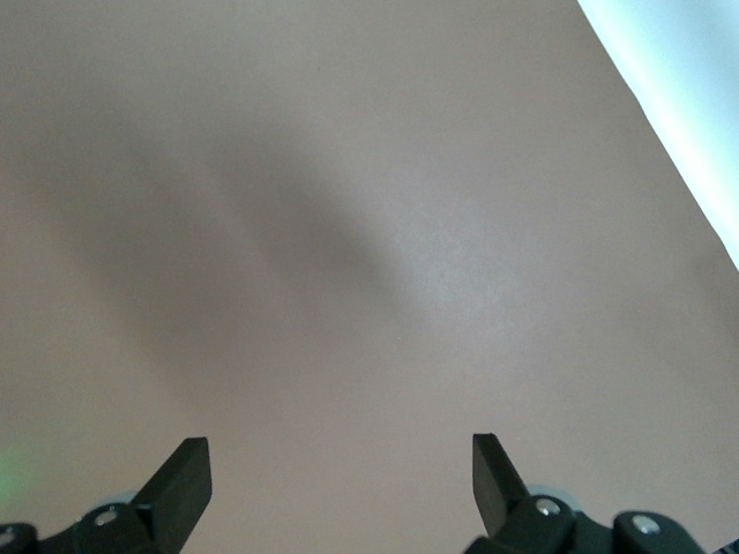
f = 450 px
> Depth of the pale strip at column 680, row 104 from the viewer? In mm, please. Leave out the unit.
516
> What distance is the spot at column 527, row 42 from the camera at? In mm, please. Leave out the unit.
514
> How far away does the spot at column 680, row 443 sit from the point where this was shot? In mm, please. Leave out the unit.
552
